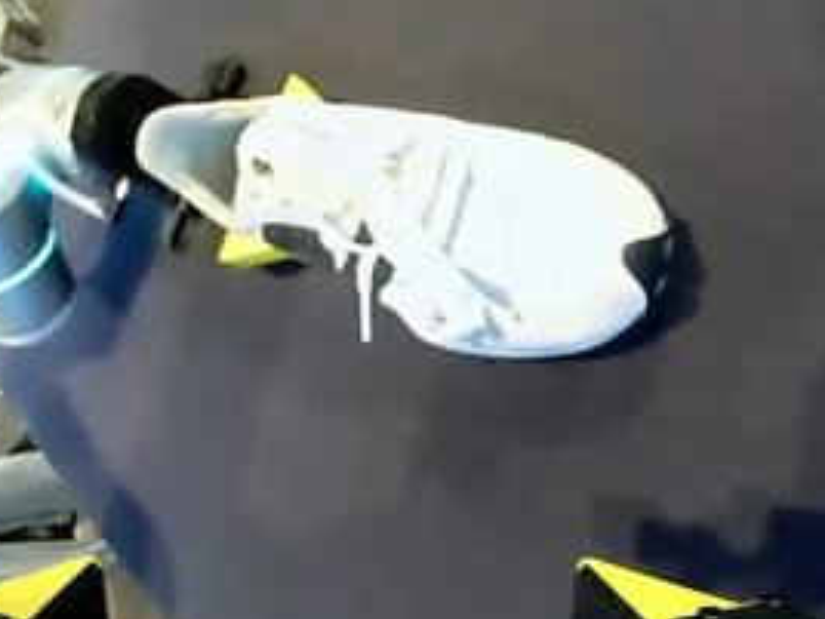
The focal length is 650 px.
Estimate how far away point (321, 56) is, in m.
0.438
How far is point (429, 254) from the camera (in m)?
0.269
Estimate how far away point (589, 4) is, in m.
0.297
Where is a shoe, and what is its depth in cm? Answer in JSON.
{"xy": [521, 247], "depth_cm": 24.9}
